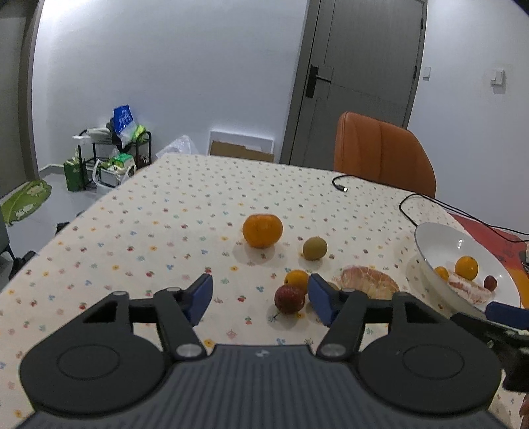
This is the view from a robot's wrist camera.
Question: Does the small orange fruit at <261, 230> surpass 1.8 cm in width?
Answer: yes

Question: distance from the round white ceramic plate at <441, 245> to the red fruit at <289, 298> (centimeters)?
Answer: About 28.8 cm.

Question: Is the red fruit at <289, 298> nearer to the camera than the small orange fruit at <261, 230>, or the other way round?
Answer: The red fruit is in front.

